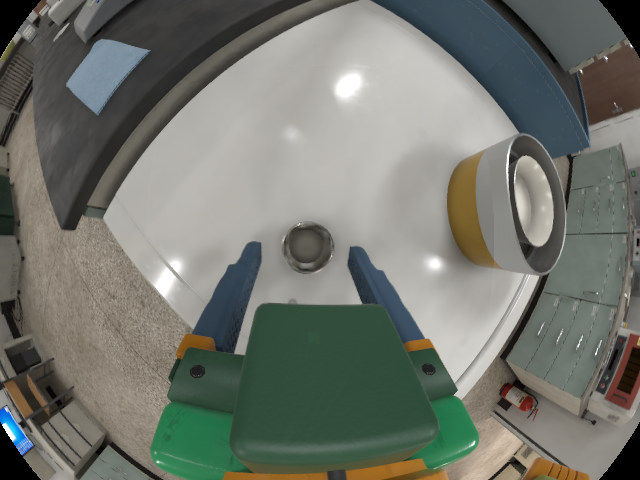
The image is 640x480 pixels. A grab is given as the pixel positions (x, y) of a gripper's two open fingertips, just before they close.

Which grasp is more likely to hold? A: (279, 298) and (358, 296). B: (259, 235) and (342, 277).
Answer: B

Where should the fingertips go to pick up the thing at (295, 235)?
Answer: [[285, 274], [327, 218]]

